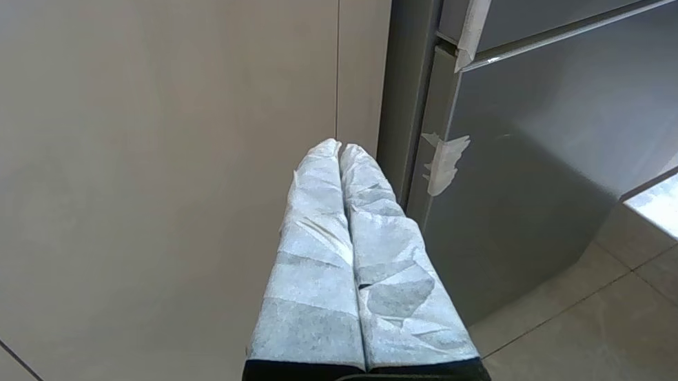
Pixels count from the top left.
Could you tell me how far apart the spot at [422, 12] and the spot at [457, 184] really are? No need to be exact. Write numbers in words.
twenty-six centimetres
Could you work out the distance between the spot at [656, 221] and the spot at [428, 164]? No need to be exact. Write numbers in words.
one hundred twenty-two centimetres
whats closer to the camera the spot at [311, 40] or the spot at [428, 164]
the spot at [311, 40]
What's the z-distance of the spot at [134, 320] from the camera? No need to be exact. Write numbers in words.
fifty-nine centimetres
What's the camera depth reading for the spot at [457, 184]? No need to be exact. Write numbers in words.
sixty-six centimetres
